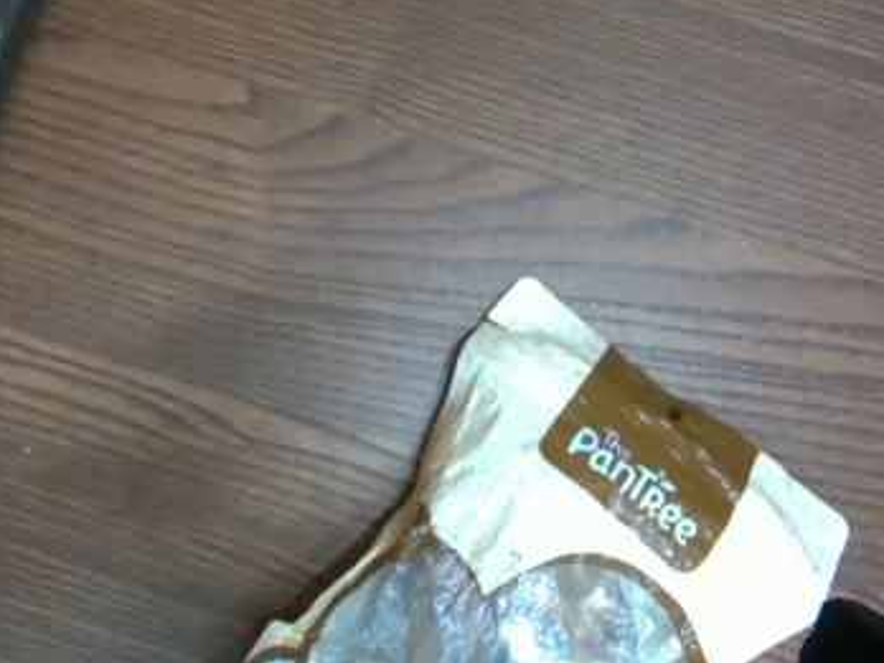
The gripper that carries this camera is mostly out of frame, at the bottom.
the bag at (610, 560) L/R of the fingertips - right
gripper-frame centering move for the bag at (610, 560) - 3.5 inches right and 4.6 inches down
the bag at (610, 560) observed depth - 11.2 inches
